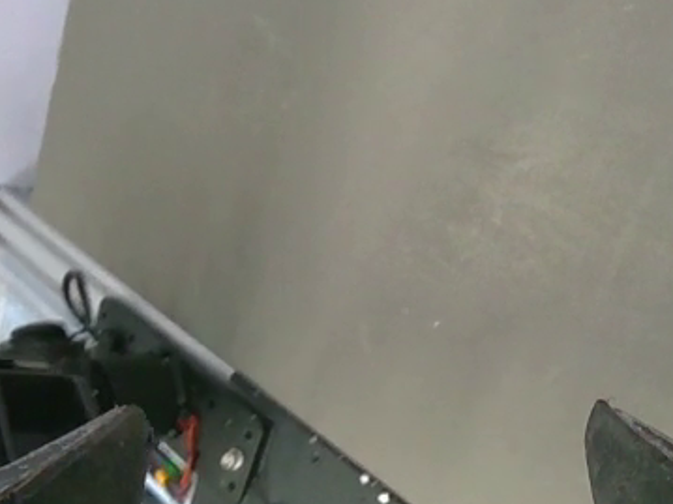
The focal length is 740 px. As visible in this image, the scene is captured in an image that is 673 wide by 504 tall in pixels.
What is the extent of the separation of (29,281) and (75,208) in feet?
0.33

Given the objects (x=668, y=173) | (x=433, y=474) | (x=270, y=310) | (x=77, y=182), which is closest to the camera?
(x=668, y=173)

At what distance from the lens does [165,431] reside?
0.52 meters

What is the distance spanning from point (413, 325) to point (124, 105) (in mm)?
314

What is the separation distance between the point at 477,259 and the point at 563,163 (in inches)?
2.59

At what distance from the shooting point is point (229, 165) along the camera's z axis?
51.0cm

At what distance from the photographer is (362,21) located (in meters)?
0.44

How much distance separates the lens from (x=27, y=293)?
684 millimetres

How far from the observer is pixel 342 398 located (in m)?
0.44

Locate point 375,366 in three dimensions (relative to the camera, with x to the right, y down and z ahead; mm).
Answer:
(23, 67, 425)

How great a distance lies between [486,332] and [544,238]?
0.06m

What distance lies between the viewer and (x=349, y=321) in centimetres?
43.8

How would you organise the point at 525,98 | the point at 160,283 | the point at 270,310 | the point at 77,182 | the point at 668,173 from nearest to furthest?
the point at 668,173, the point at 525,98, the point at 270,310, the point at 160,283, the point at 77,182

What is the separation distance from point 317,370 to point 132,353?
17.6 cm

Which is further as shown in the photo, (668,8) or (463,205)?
(463,205)

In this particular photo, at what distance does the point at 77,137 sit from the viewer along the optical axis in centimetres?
63.2

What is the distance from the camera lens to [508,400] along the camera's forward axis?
0.37m

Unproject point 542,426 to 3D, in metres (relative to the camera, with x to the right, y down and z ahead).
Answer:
(0.103, 0.087, 0.355)

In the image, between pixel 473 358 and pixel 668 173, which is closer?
pixel 668 173

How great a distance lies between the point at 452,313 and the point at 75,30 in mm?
426

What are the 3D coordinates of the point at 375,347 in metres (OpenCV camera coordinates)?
(0.023, 0.056, 0.425)

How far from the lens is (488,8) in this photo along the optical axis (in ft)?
1.25
